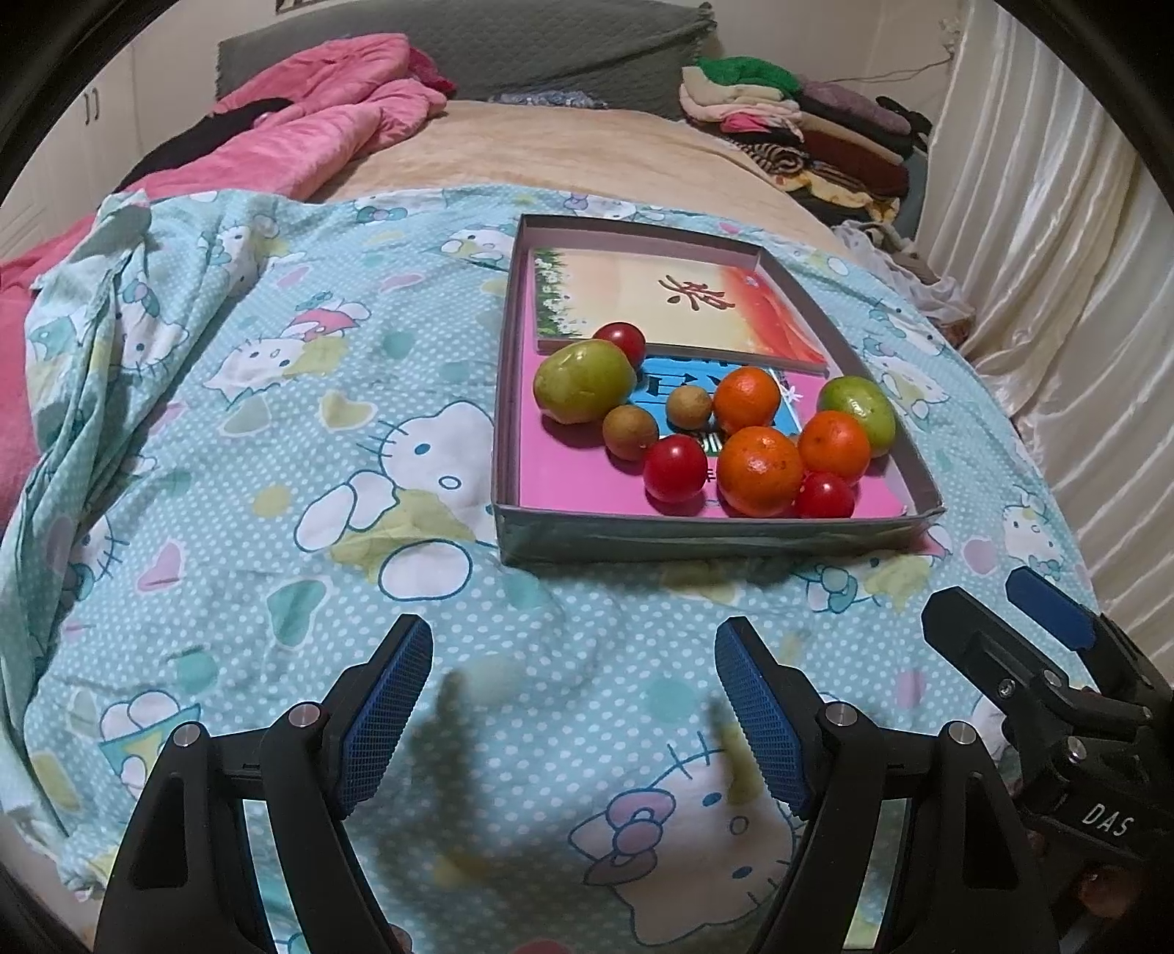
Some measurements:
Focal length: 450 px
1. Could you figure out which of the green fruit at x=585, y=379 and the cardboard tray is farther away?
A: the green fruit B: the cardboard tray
A: the green fruit
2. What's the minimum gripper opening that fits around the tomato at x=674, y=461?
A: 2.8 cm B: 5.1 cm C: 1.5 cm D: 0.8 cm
A: 2.8 cm
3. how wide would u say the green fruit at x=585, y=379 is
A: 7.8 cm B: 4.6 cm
B: 4.6 cm
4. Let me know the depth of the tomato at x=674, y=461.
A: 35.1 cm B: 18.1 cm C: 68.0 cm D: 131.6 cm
B: 18.1 cm
